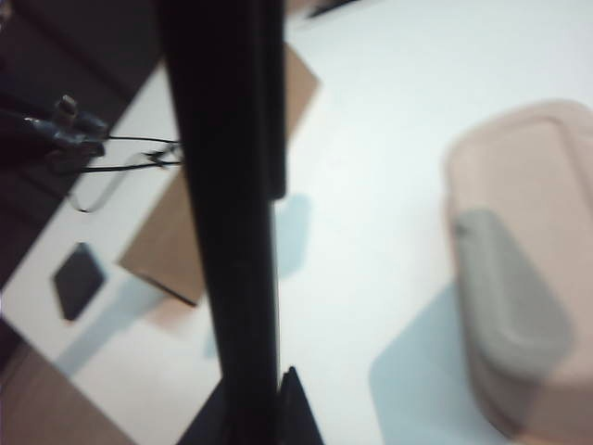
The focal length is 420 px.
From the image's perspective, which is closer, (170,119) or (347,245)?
(347,245)

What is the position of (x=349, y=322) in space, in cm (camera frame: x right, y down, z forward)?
(3.4, 7.2, 30.1)

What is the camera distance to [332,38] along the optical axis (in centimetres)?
55.5

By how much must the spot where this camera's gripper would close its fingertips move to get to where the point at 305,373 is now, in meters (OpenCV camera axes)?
(0.011, 0.071, 0.204)

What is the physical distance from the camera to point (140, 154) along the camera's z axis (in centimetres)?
76.6

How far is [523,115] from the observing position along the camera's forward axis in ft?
0.797

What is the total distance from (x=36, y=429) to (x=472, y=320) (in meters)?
2.446

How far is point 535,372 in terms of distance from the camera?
0.562 feet

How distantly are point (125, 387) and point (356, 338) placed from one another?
26.1 cm

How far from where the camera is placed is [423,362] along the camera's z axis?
254 millimetres

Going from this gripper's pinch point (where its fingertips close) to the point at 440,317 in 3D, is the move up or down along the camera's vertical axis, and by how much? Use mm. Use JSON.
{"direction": "down", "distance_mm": 23}

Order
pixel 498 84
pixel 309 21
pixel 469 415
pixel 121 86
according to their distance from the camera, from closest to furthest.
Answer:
pixel 469 415, pixel 498 84, pixel 309 21, pixel 121 86

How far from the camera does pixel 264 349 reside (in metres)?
0.066

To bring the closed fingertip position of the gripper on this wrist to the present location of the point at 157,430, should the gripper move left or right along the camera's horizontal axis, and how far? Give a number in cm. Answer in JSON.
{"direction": "left", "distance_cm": 11.3}

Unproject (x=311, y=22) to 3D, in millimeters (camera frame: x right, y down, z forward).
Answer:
(15, -293, 625)

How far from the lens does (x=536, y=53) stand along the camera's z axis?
33.0 cm

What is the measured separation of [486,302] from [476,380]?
0.058 metres

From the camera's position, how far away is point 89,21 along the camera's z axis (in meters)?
3.043

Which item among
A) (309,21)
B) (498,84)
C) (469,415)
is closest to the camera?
(469,415)

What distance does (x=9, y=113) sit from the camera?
0.224 metres

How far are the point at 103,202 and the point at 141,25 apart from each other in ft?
10.066

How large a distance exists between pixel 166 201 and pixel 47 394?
2238 millimetres

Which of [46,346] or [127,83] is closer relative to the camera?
[46,346]

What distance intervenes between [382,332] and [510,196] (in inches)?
4.71

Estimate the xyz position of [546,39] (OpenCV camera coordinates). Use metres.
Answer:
(0.191, -0.142, 0.330)

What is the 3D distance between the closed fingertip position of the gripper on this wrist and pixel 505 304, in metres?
0.140

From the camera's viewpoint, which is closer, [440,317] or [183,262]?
[440,317]
